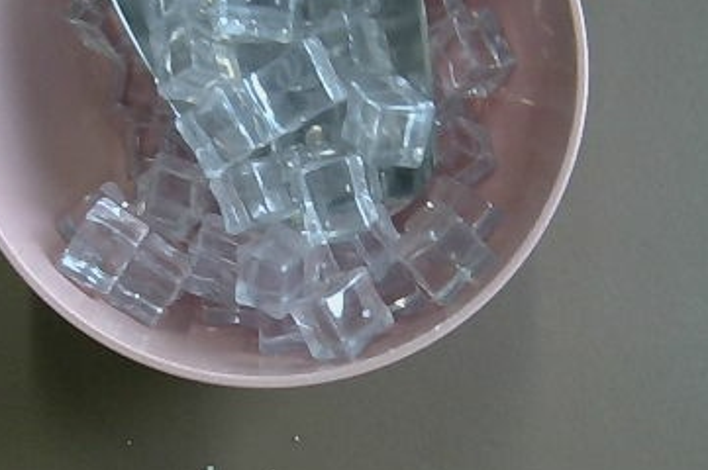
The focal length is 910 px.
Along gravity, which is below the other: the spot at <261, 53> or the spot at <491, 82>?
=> spot at <491, 82>
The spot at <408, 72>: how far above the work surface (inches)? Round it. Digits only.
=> 4
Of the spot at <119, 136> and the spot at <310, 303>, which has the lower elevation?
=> spot at <119, 136>
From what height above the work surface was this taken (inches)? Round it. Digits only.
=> 15
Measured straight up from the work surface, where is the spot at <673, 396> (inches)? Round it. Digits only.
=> 0
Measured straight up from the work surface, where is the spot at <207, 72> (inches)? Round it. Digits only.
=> 3
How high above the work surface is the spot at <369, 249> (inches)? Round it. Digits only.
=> 3
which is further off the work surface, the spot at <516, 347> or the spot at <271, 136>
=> spot at <271, 136>
